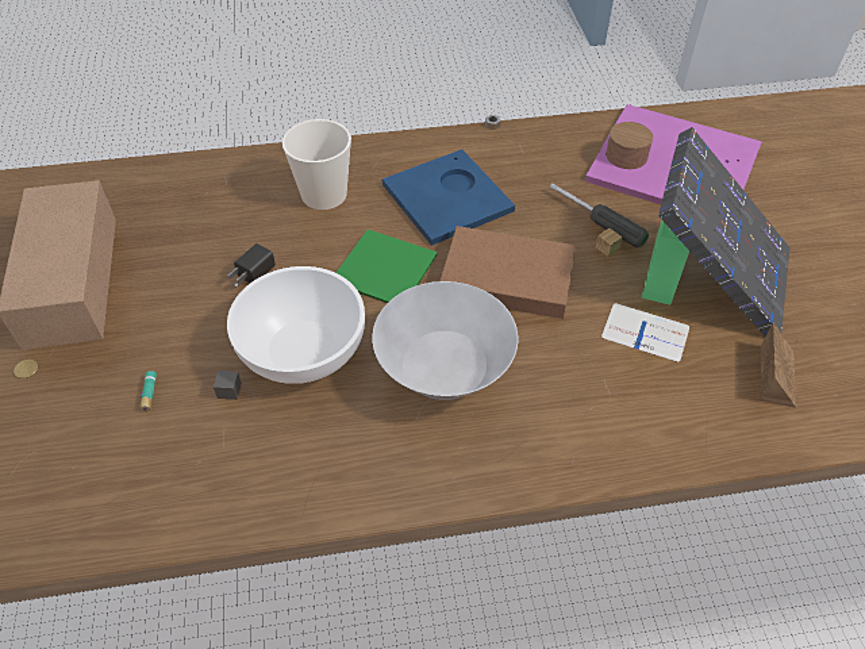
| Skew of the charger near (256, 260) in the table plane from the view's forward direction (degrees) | 34 |
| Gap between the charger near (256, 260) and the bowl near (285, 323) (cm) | 4.3 |
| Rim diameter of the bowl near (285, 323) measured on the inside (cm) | 13.1 |
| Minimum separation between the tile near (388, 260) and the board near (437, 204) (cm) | 1.0 |
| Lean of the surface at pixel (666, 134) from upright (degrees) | 90 |
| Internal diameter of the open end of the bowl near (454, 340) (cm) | 14.4 |
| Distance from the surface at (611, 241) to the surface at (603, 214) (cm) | 4.4 |
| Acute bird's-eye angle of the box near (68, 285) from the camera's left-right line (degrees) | 80 |
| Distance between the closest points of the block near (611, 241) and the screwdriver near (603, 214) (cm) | 0.6 |
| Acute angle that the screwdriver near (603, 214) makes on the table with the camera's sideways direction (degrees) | 44 |
